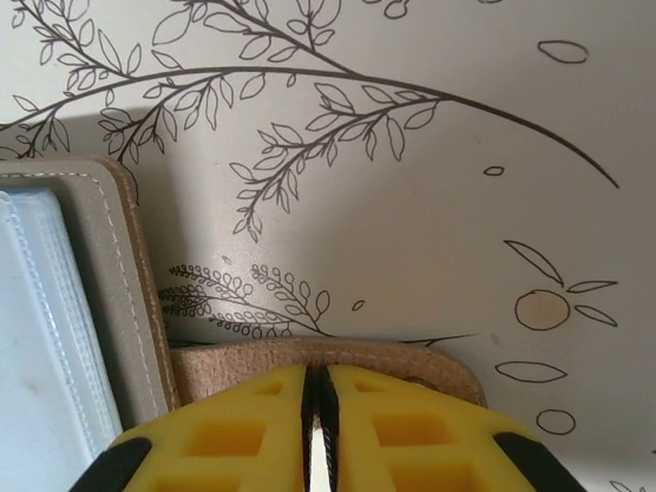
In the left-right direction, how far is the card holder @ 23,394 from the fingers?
Roughly 2.6 in to the left.
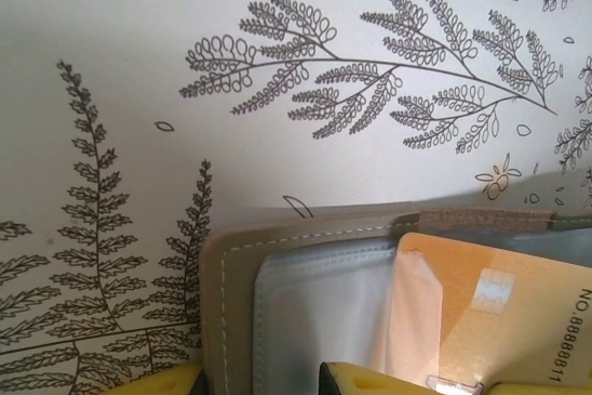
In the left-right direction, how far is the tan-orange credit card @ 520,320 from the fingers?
Roughly 2.4 in to the right.
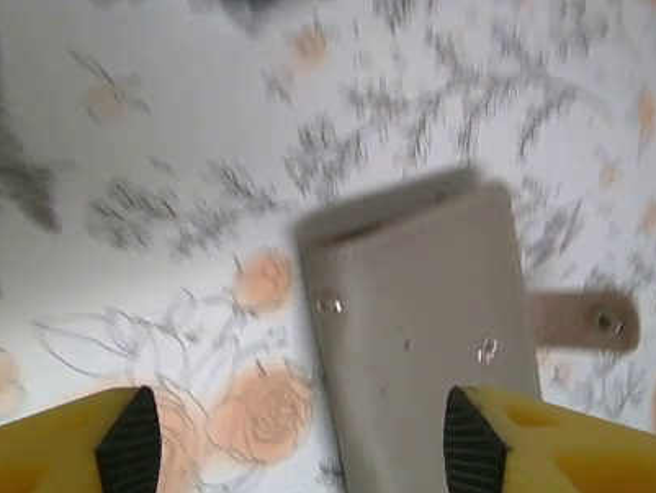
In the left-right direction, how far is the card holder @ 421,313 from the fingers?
Roughly 1.5 in to the right.
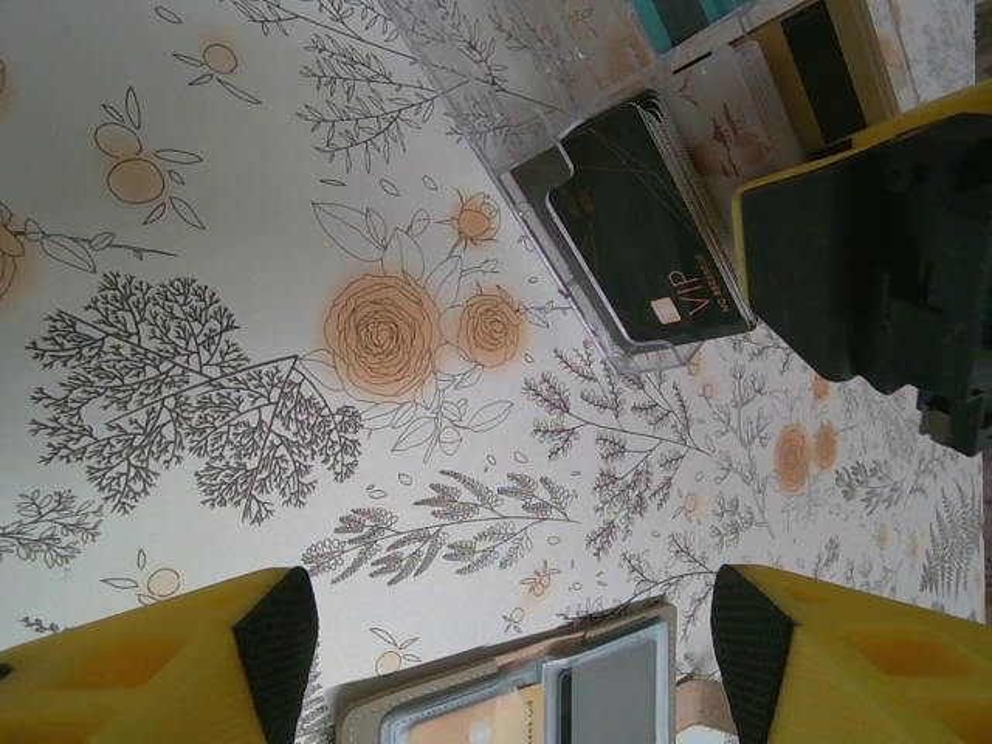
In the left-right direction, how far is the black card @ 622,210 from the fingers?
Roughly 1.5 in to the right.
